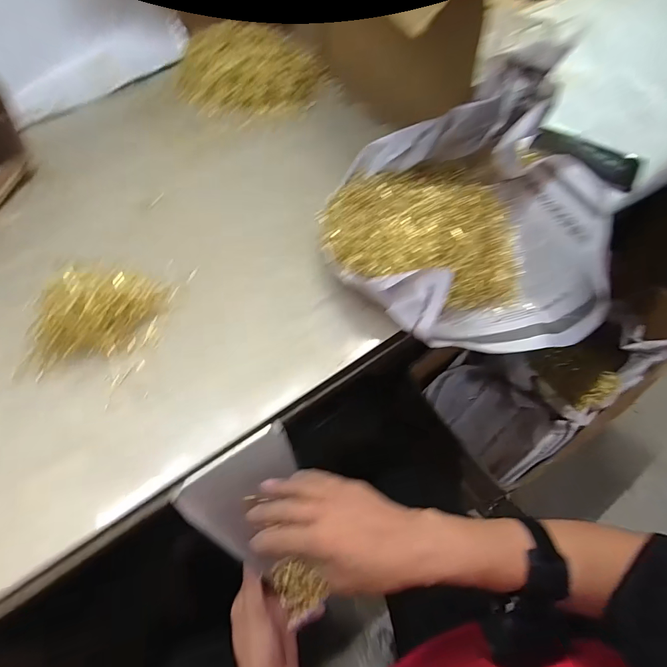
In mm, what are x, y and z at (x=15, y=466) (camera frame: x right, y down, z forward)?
(-309, 130, 380)

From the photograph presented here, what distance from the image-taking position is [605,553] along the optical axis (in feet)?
1.08

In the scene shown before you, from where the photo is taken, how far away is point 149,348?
0.44 m

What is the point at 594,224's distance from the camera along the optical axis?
0.43 metres

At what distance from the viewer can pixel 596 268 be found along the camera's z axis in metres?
0.42

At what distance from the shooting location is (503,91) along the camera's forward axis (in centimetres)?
47.4

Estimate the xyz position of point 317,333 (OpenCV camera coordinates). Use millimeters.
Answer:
(-18, 0, 444)

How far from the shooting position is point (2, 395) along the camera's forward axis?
0.42 metres

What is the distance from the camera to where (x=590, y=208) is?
0.44 metres

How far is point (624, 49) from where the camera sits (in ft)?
2.53

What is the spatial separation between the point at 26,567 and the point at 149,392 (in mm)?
175

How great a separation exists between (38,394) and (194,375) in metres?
0.16

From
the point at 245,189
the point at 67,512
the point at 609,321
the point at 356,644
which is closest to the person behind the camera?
the point at 67,512

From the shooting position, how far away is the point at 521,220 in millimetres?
544

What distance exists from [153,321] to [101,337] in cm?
5.5

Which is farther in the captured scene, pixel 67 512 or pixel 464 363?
pixel 464 363

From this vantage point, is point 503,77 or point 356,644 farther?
point 356,644

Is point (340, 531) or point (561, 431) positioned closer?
point (340, 531)

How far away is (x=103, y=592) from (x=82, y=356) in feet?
1.06

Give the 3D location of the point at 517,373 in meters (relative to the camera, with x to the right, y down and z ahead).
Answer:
(0.452, 0.097, 0.956)

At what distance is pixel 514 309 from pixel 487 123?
23.6 cm

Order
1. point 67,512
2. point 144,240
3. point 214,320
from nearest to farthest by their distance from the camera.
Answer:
point 67,512 < point 214,320 < point 144,240

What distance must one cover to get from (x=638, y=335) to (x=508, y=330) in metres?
0.82
